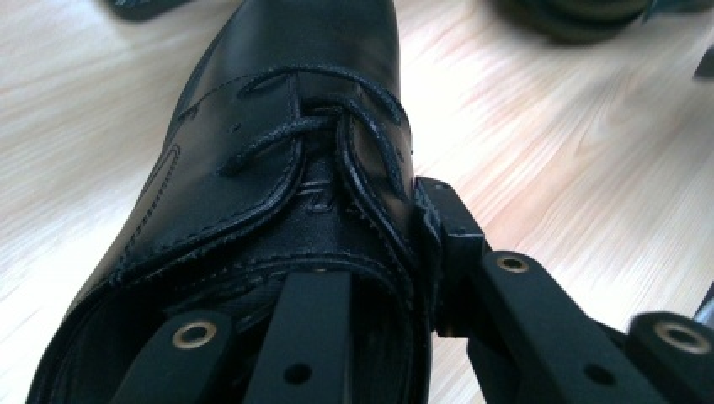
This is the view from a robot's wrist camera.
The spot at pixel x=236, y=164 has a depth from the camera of 82 mm.
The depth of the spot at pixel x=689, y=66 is 319 mm.
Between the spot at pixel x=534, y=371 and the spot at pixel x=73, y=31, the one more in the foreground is the spot at pixel x=534, y=371.
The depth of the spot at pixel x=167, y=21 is 209 mm.
